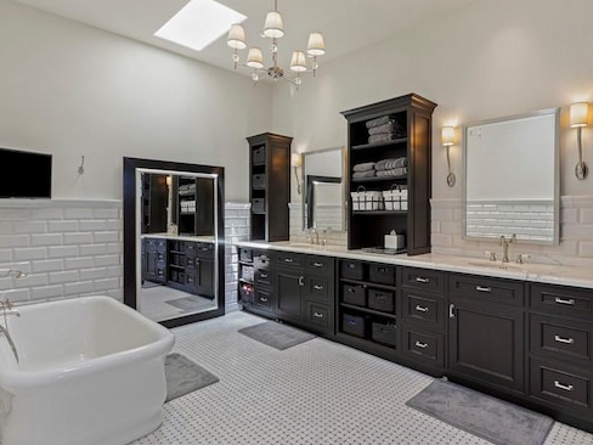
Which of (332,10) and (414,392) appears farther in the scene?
(332,10)

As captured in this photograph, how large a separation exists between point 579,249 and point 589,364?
0.92m

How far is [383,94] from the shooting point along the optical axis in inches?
163

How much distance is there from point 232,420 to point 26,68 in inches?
145

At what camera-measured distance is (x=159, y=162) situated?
4.58 m

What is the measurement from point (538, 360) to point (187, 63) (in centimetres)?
486

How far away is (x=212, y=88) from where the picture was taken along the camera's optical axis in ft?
16.5

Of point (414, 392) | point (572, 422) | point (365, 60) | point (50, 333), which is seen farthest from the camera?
point (365, 60)

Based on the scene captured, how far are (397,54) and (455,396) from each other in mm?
3422

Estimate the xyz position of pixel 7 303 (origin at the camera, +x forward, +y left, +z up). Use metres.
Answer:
(2.63, 1.89, -0.53)

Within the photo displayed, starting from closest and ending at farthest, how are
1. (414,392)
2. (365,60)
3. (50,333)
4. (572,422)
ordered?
1. (572,422)
2. (414,392)
3. (50,333)
4. (365,60)

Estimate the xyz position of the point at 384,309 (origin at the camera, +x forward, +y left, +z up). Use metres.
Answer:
(3.48, -0.84, -0.82)

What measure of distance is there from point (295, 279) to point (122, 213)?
206cm

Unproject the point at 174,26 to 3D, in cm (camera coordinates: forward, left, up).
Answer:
(414, 133, 216)

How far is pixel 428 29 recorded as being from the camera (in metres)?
3.70

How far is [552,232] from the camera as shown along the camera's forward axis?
9.40ft

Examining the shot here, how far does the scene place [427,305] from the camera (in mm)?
3099

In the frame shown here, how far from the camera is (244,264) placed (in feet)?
17.0

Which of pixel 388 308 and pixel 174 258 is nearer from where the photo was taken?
pixel 388 308

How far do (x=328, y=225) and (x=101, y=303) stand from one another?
8.47 feet

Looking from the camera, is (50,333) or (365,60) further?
(365,60)

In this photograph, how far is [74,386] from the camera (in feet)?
7.19

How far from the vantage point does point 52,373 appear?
2115 millimetres
